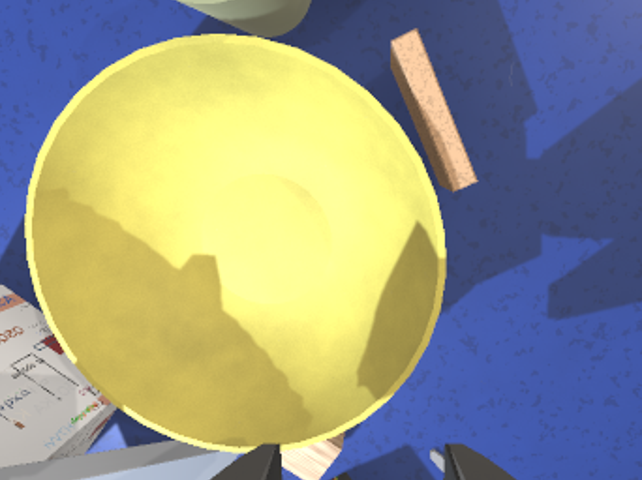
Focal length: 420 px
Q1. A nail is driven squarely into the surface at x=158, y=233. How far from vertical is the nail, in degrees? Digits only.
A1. 35

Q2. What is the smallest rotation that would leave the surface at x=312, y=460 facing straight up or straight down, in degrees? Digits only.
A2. 0

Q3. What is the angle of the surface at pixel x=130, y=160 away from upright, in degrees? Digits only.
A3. 37

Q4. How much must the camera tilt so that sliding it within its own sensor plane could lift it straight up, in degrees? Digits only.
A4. 76

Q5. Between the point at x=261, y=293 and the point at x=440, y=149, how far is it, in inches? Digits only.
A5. 5

